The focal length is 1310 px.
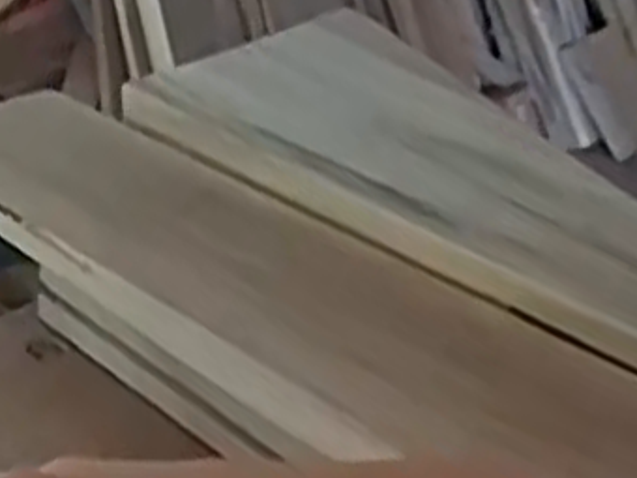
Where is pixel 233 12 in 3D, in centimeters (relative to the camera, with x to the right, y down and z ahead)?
(-16.5, -43.9, 251.9)

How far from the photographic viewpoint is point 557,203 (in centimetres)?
54.3

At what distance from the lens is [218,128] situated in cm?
60.7

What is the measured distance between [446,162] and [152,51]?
1912mm

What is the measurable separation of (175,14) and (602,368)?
207.2 centimetres

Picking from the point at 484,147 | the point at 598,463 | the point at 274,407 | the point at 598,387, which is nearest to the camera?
the point at 598,463

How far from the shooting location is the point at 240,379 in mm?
520

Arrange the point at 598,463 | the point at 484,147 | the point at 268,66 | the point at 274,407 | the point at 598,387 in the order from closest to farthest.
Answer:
1. the point at 598,463
2. the point at 598,387
3. the point at 274,407
4. the point at 484,147
5. the point at 268,66

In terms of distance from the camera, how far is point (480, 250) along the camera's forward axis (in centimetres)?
50.7

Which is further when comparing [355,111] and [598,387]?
[355,111]

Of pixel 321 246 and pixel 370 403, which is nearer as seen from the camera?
pixel 370 403

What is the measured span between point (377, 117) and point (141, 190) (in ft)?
0.383

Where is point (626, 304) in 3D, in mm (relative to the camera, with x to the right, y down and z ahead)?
(108, 23, 474)

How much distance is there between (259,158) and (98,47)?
2.023 meters

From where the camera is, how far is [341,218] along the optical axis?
0.548m

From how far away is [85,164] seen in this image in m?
0.588

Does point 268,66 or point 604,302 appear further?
point 268,66

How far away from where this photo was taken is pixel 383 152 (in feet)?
1.875

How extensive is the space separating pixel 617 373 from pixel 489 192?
11.6 centimetres

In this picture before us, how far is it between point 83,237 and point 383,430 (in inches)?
6.57

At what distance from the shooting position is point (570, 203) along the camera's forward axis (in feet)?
1.784

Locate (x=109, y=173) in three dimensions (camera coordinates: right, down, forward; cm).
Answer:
(-9.4, -3.0, 58.6)

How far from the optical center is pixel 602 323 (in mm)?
470
